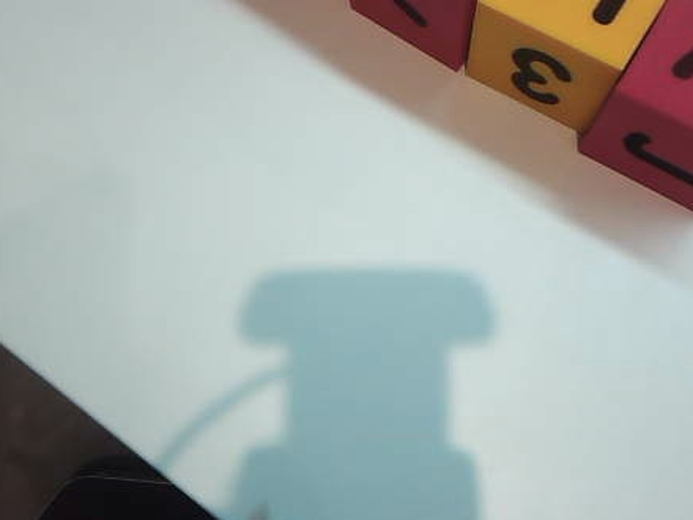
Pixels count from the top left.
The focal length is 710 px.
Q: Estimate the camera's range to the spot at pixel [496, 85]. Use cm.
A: about 26.0cm
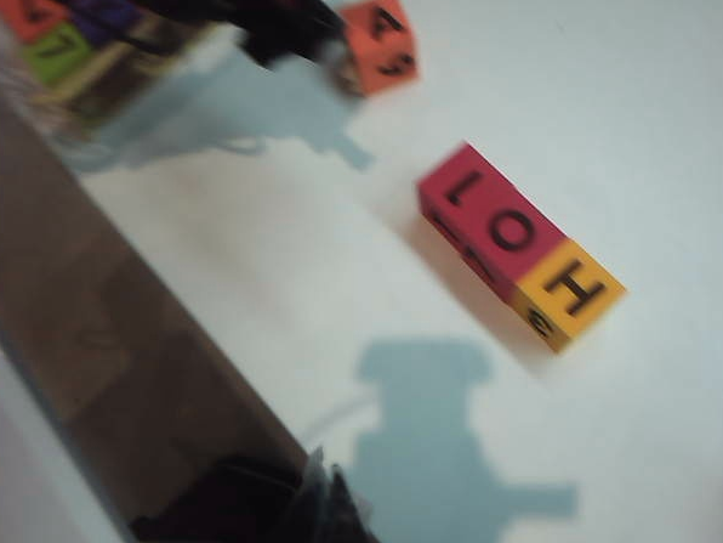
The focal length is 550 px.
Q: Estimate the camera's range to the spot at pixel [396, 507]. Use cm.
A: about 37.6cm
